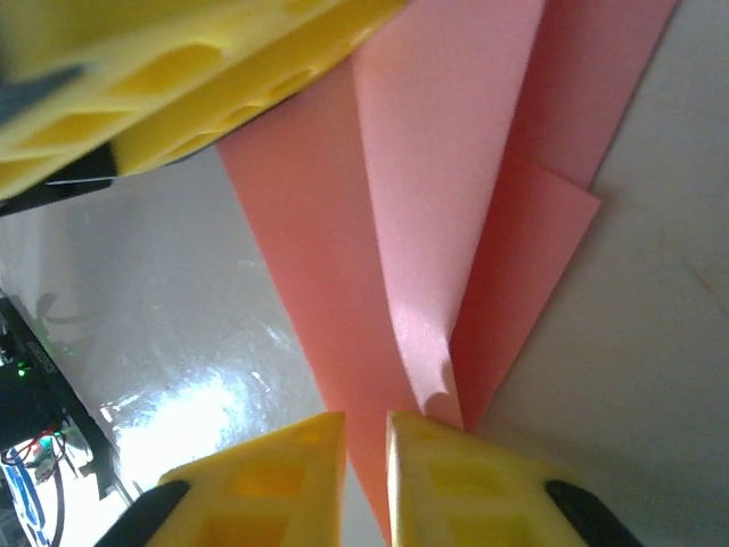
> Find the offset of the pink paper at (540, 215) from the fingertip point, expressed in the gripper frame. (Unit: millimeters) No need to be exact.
Right by 27 millimetres, then up by 49 millimetres, then back by 2 millimetres.
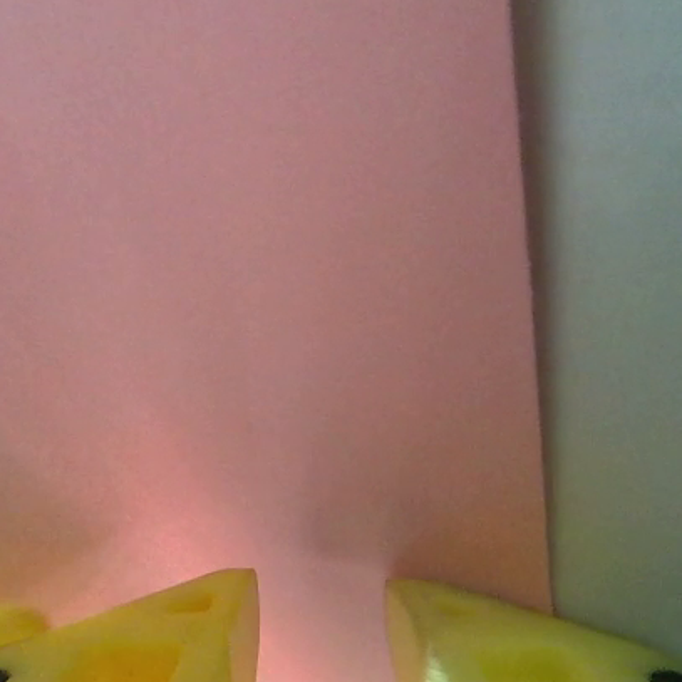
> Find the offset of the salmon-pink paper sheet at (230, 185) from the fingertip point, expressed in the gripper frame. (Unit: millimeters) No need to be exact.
Left by 12 millimetres, then up by 57 millimetres, then forward by 7 millimetres.
